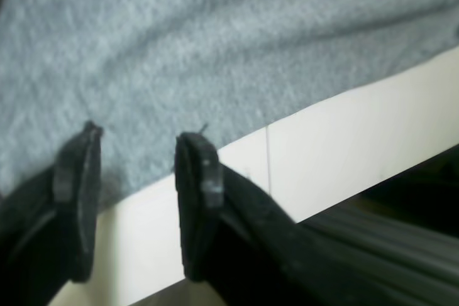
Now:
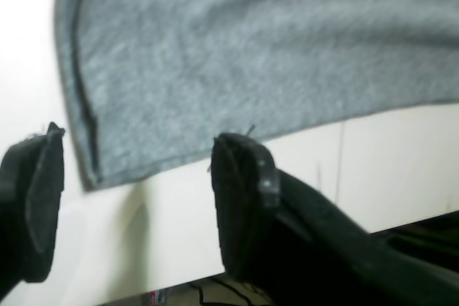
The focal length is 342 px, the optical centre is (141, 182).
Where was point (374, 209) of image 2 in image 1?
[308, 196]
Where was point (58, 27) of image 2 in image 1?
out of view
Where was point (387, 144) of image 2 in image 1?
[314, 135]
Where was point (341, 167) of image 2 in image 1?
[270, 167]
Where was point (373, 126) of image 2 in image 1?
[297, 122]
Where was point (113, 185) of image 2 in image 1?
hidden
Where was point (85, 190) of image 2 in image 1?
hidden
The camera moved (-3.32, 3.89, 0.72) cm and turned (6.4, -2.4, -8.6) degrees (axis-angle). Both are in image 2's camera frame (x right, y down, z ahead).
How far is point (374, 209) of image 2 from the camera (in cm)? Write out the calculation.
Match in image 1: (308, 196)
Lens distortion: small
Corrected for the turn = (308, 196) rotated by (-6.4, 2.4, 8.6) degrees = (322, 262)
Parallax in y = 262 - 209 = 53 px
Pixels from centre = 262 - 182 = 80 px
Depth = (focal length * move down - pixels from centre * move ahead) / parallax = (342 * 3.89 - 80 * 0.72) / 53 = (1330.38 - 57.6) / 53 = 1272.78 / 53 = 24.0 cm
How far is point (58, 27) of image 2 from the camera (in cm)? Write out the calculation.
Match in image 1: out of view, so can't triangulate
Depth by eye: about 13.3 cm
